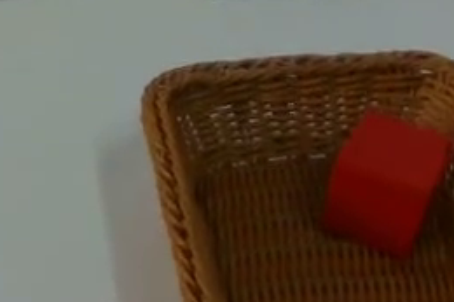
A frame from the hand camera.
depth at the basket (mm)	516
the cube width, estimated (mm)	49
